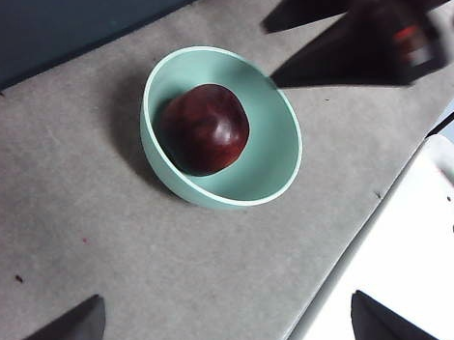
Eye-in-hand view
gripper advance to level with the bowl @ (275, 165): 8.6 in
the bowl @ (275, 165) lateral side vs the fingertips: Right
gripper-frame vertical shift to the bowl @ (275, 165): 0.9 in down
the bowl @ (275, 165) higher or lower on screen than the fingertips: Higher
